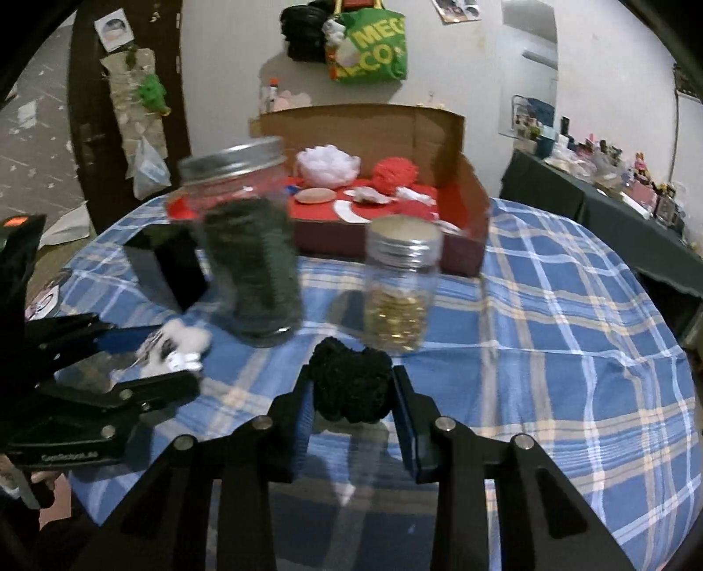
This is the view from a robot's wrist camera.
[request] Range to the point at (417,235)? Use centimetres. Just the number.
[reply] 13.0
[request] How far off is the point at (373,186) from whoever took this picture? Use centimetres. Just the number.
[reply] 40.7
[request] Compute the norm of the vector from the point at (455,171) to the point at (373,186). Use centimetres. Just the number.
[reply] 13.7
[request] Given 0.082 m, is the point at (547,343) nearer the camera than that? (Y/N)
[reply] N
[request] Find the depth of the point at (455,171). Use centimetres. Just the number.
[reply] 37.0
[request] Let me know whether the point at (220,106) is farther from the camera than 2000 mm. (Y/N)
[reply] N
